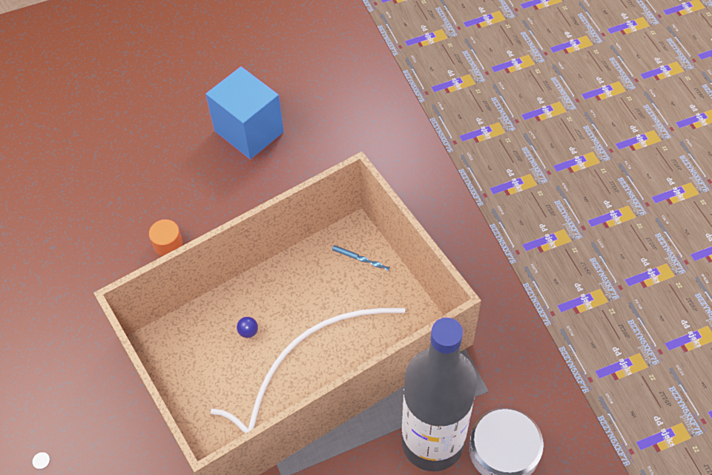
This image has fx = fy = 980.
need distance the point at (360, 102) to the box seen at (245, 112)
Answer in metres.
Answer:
0.20 m
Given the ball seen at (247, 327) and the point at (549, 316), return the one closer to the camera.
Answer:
the ball seen at (247, 327)
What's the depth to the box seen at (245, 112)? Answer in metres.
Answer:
1.35 m
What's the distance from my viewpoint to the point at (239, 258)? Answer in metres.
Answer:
1.28 m
